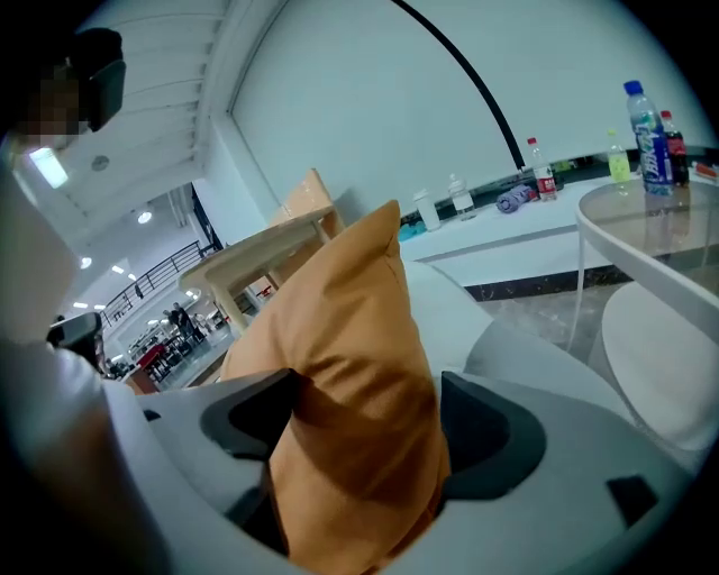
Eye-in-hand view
Distance of the spot at pixel x=254, y=211 relative to the spot at pixel x=344, y=180? Report lengths in cm. Digits only.
Answer: 104.1
depth from camera for the spot at pixel x=491, y=157
Report lengths in cm. Digits only.
Answer: 52.2
Has the spot at pixel x=425, y=145 got more than 40 cm of space between it and the camera?
Answer: Yes
Please determine how far apart the spot at pixel x=491, y=157 and the spot at pixel x=366, y=180 are. Report lengths in cm. Digits only.
Answer: 68.5
Need the closer of the spot at pixel x=254, y=211 and the spot at pixel x=471, y=169 to the camera.
Answer: spot at pixel x=471, y=169
How far off is the spot at pixel x=294, y=263 from whoever took this picture? Report lengths in cm. Digits only.
Answer: 143.0
